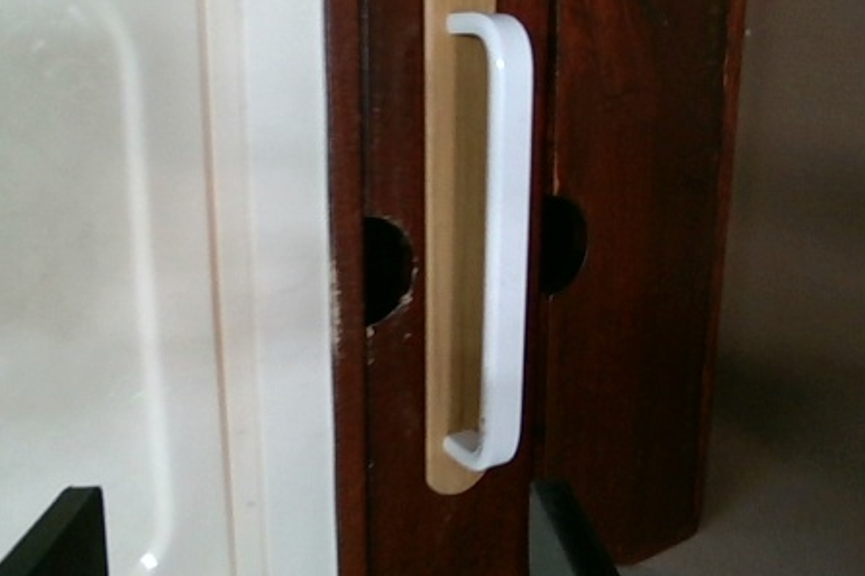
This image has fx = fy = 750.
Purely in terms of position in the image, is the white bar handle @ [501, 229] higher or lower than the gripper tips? Higher
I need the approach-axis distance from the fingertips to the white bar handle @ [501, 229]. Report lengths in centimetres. Approximately 10 cm
